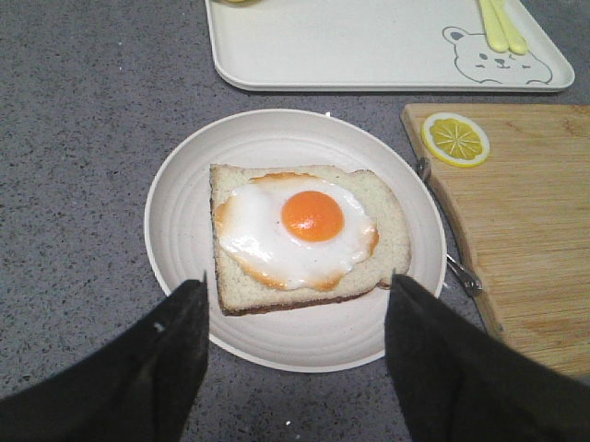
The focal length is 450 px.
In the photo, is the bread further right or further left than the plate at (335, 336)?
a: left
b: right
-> a
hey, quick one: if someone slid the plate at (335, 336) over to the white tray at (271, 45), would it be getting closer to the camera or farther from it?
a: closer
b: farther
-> b
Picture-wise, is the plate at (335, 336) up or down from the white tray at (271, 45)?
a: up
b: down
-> b
